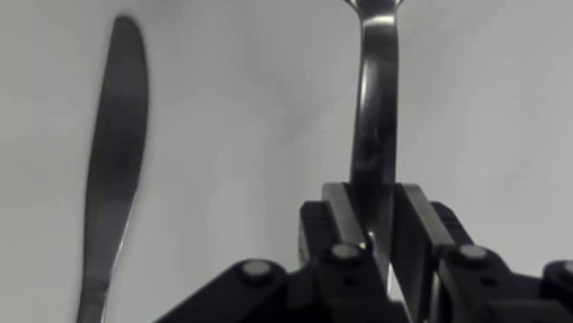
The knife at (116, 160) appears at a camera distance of 0.205 m.
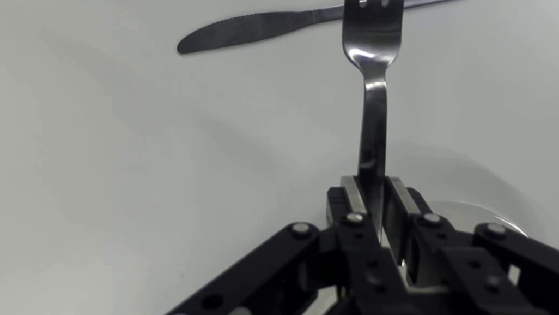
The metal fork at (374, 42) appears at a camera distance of 0.162 m.
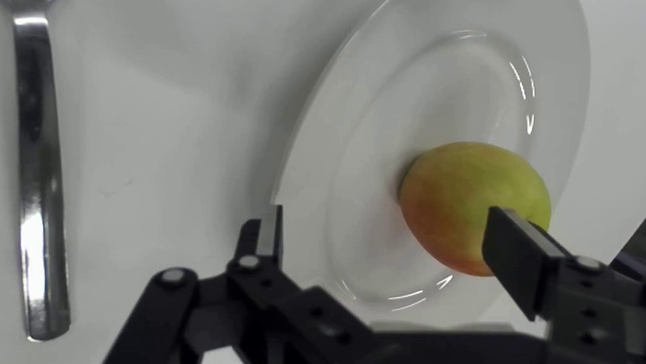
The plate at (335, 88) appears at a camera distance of 0.201 m.
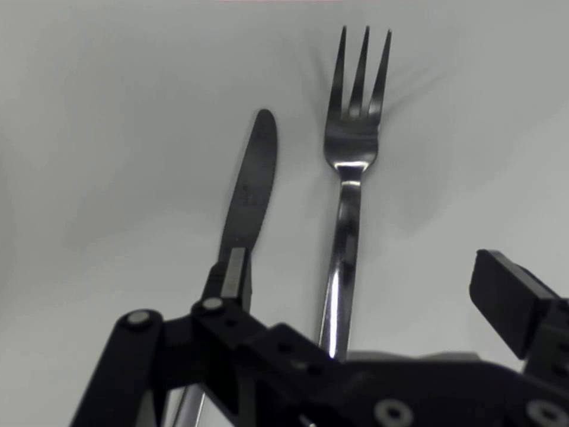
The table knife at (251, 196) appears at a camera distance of 0.189 m.
